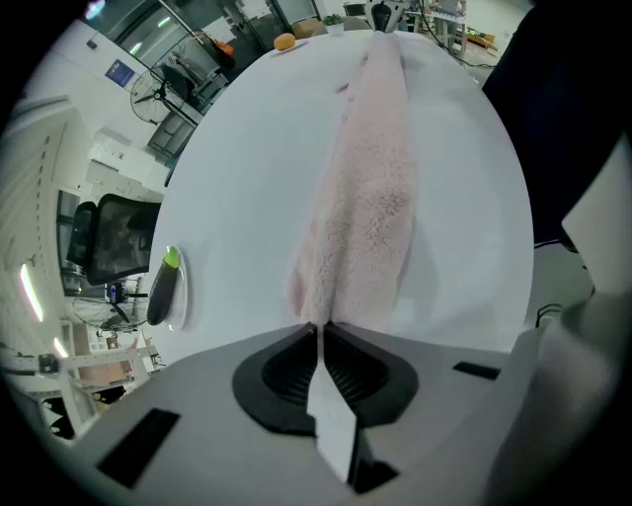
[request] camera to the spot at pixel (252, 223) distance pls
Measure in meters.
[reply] 0.162 meters
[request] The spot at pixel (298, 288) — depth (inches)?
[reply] 5.5 inches
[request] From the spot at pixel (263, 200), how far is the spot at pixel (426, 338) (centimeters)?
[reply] 21.2 centimeters
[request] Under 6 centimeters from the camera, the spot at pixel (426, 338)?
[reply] no
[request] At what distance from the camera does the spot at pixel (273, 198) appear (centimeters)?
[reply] 15.8 centimeters
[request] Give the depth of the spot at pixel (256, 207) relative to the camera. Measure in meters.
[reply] 0.164 meters
